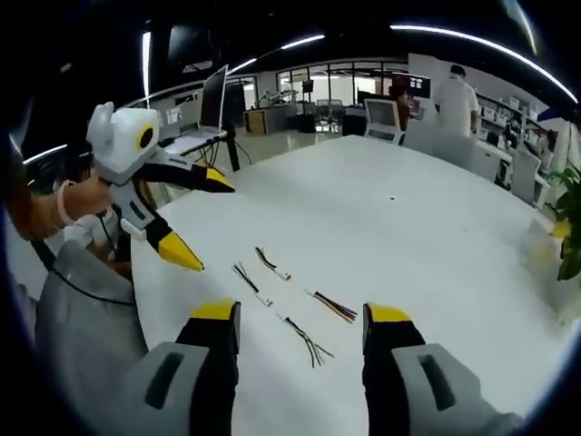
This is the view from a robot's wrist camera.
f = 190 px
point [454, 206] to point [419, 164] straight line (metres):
0.317
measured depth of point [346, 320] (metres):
0.220
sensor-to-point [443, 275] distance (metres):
0.247
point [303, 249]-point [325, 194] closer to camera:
point [303, 249]
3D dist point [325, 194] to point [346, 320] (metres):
0.325
